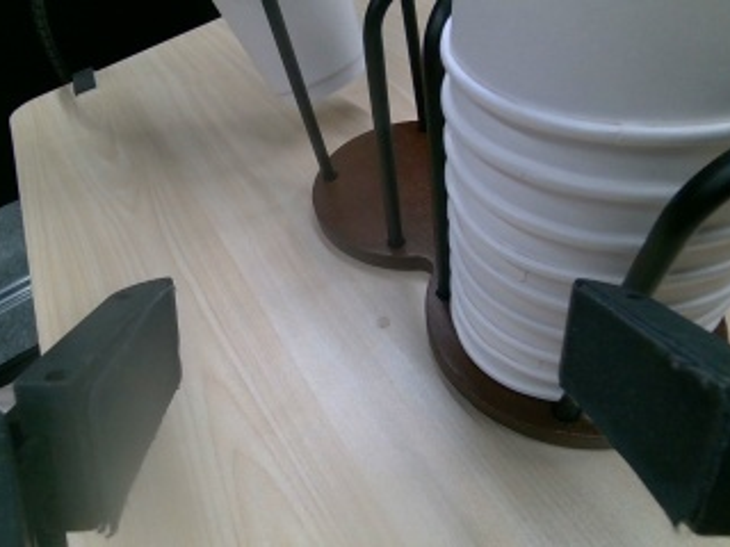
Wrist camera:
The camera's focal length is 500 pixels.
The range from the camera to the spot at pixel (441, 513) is 17.0 cm.
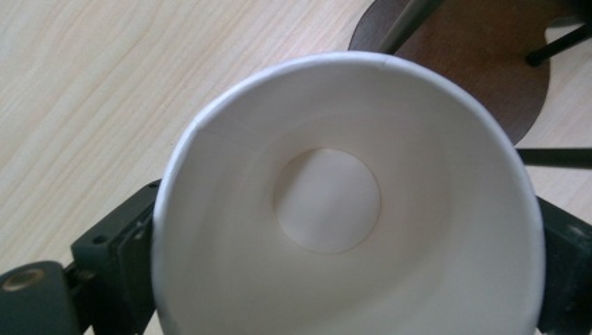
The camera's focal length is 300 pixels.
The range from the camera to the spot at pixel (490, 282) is 7.3 cm.
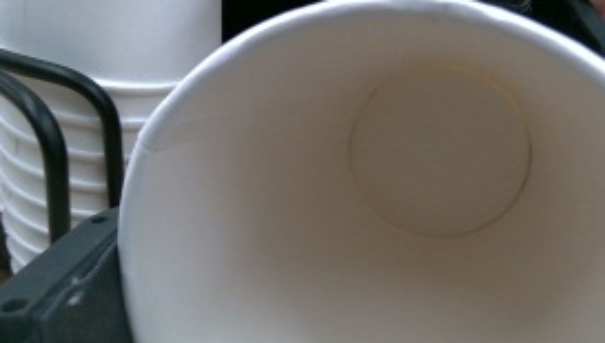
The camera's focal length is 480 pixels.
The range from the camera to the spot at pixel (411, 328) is 9.5 cm.
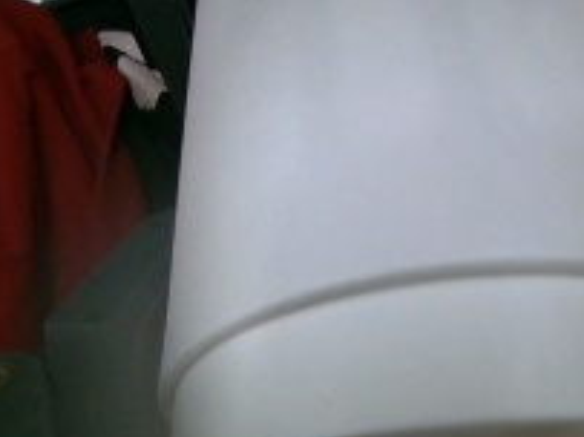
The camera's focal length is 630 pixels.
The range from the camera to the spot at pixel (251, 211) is 6.4 cm.
